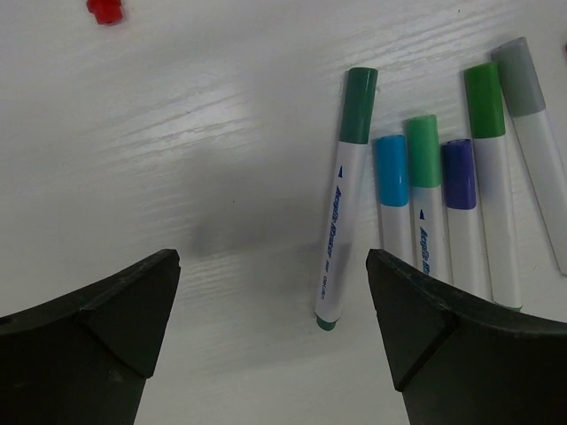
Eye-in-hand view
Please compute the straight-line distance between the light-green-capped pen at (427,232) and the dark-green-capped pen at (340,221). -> Approx. 0.041m.
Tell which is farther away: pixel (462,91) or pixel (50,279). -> Pixel (50,279).
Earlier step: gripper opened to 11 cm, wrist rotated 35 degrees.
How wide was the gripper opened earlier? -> 11 cm
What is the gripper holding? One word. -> Nothing
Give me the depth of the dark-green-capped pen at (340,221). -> Approx. 0.161m.
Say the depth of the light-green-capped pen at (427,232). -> Approx. 0.160m.
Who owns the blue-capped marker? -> I can't tell who owns it from the photo.
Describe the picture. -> Several white markers with coloured caps lie on a pale wooden surface, with two dark gripper fingers in front and a small red object near the top left.
